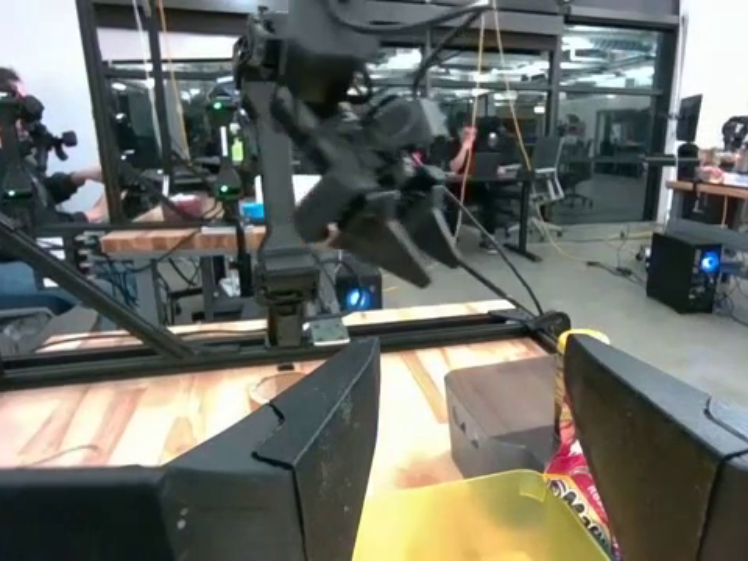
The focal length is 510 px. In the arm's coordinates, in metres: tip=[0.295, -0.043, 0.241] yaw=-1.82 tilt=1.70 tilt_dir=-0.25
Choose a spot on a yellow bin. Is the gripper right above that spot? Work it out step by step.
Yellow bin: pixel (485, 519)
Spot straight below the gripper: below the image
Error right in the image ≈ 0.019 m
Error up in the image ≈ 0.222 m
Image right, in the arm's axes = (cos(yaw), sin(yaw)) = (cos(-1.82), sin(-1.82)) = (-0.247, -0.969)
Image up, in the arm's axes = (-sin(yaw), cos(yaw)) = (0.969, -0.247)
Move = error right × image right + error up × image up = 0.019 × (-0.247, -0.969) + 0.222 × (0.969, -0.247) = (0.210, -0.073) m
New position = tip + move = (0.295, -0.043) + (0.210, -0.073) = (0.505, -0.116) m
Distance to move = √(0.210² + (-0.073)²) = 0.222 m
Lined up (within 0.02 m)? 0.222 ≥ 0.02, so no
